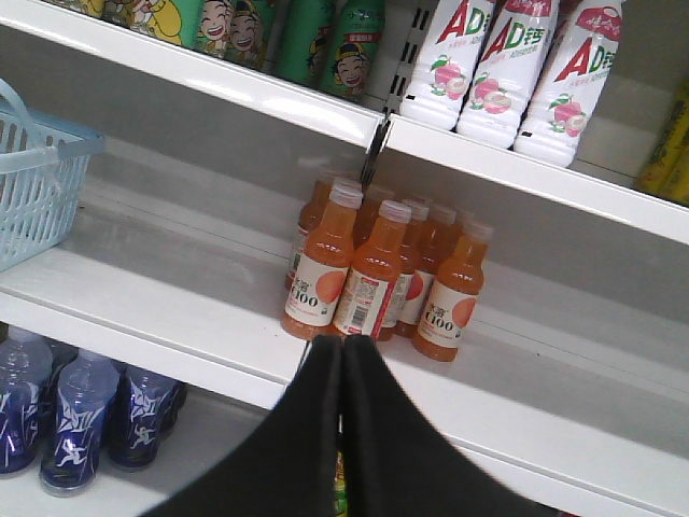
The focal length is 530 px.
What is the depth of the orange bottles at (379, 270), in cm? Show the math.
True span: about 6.1 cm
Opposite edges: (351, 262), (398, 277)
Apparent span = sqrt((398 - 351)^2 + (277 - 262)^2) = 49 px
Depth = focal length * true span / apparent span = 530 * 6.1 / 49 = 66.0 cm
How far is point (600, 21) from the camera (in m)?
0.532
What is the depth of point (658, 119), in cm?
77.9
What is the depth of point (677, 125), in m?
0.732
